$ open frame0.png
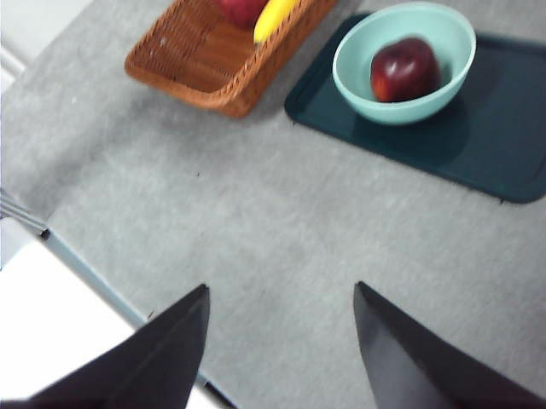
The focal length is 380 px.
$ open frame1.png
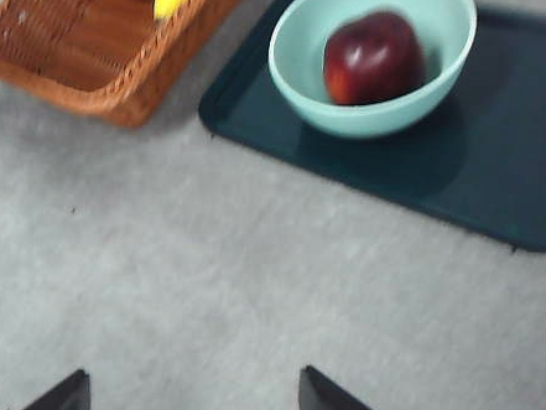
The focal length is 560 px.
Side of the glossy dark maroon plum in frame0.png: right.
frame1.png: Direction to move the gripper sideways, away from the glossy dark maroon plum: left.
